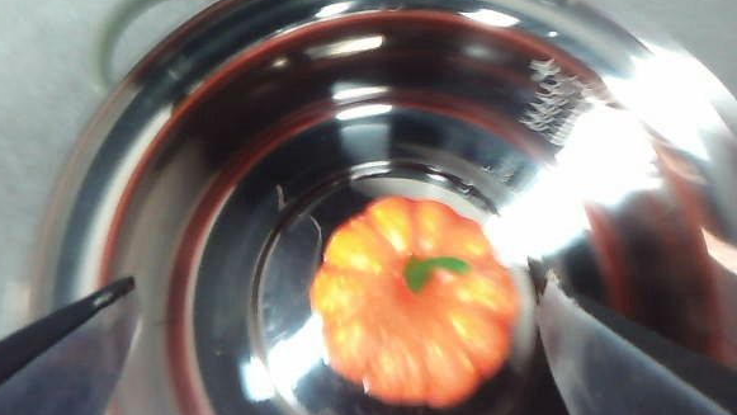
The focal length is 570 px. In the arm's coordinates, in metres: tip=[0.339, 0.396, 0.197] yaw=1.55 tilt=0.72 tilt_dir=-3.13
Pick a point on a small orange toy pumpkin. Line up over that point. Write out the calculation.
Small orange toy pumpkin: at (419, 302)
Where the gripper would land: (344, 325)
Gap right in the picture ~ 0.026 m
Gap up in the picture ~ 0.008 m
Picture right, in the arm's axes = (cos(yaw), sin(yaw)) = (cos(1.55), sin(1.55)) = (0.021, 1.000)
Picture up, in the arm's axes = (-sin(yaw), cos(yaw)) = (-1.000, 0.021)
Move = gap right * picture right + gap up * picture up = 0.026 * (0.021, 1.000) + 0.008 * (-1.000, 0.021) = (-0.007, 0.026) m
Target = tip + move = (0.339, 0.396) + (-0.007, 0.026) = (0.332, 0.422) m
Distance to move = sqrt((-0.007)**2 + 0.026**2) = 0.027 m
Already lined up (within 0.02 m)? 0.027 >= 0.02, so no
